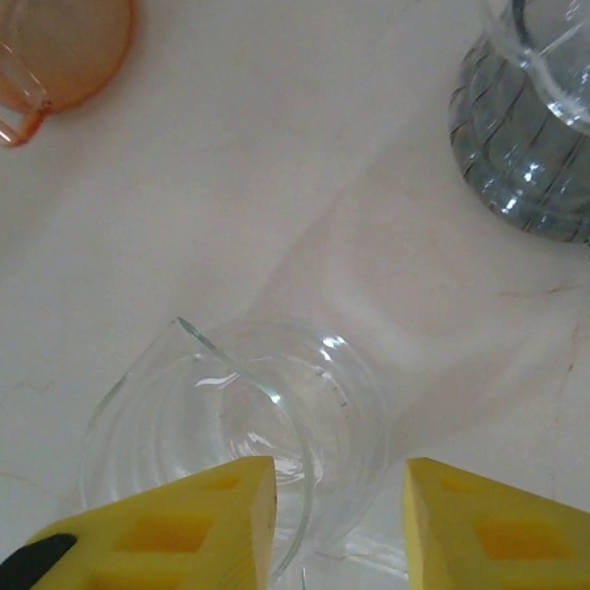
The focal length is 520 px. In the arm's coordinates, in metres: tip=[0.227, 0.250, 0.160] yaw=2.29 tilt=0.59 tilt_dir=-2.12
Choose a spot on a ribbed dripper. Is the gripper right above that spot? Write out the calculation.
Ribbed dripper: at (585, 128)
Spot straight below the gripper: (401, 399)
Offset right in the picture ≈ 0.058 m
Offset up in the picture ≈ 0.084 m
Picture right, in the arm's axes = (cos(yaw), sin(yaw)) = (cos(2.29), sin(2.29)) = (-0.659, 0.752)
Picture up, in the arm's axes = (-sin(yaw), cos(yaw)) = (-0.752, -0.659)
Move = offset right * picture right + offset up * picture up = 0.058 * (-0.659, 0.752) + 0.084 * (-0.752, -0.659) = (-0.101, -0.012) m
Goal = tip + move = (0.227, 0.250) + (-0.101, -0.012) = (0.126, 0.238) m
Length of the move = sqrt((-0.101)^2 + (-0.012)^2) = 0.102 m
Lined up (within 0.02 m)? 0.102 >= 0.02, so no
